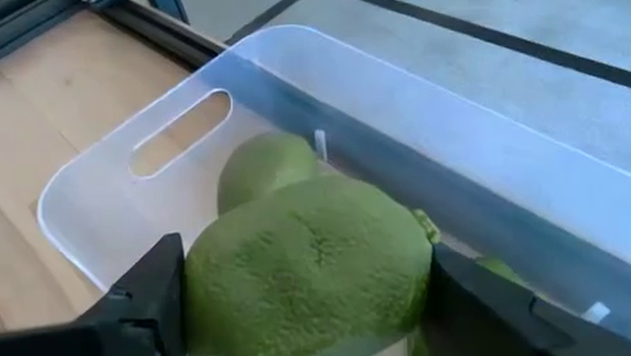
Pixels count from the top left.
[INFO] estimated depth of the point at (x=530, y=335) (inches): 2.8
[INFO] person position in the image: Not in frame
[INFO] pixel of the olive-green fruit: (x=310, y=280)
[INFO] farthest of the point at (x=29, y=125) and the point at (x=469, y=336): point at (x=29, y=125)
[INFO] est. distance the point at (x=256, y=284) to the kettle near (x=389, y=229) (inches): Not found
